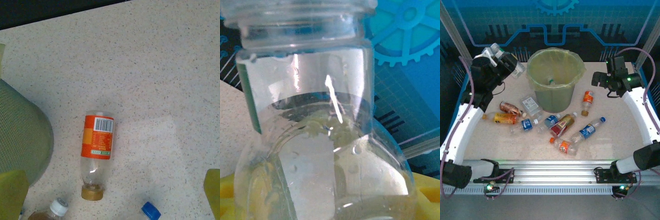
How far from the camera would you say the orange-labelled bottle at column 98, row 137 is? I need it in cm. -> That's 31 cm.
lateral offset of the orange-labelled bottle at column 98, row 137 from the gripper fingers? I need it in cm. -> It comes to 3 cm to the left.
